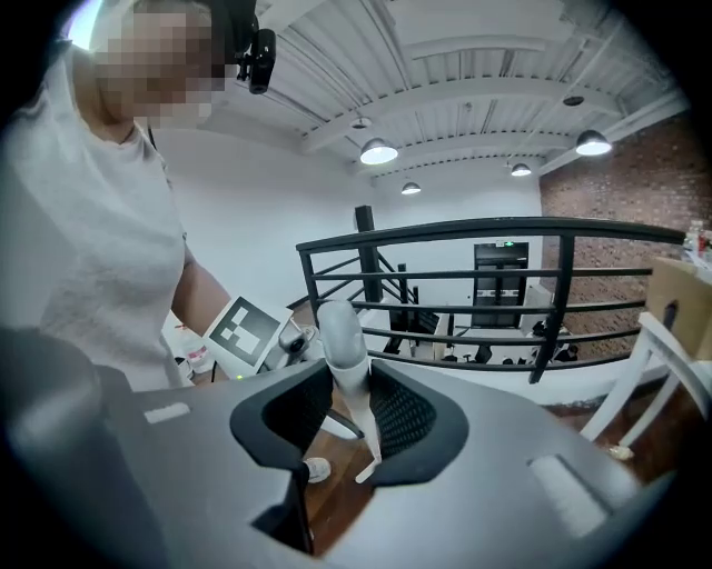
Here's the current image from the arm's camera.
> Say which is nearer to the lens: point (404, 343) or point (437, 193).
Point (404, 343)
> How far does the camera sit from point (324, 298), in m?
1.28 m
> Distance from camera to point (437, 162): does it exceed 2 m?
Yes
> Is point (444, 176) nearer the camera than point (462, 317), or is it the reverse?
Point (444, 176)
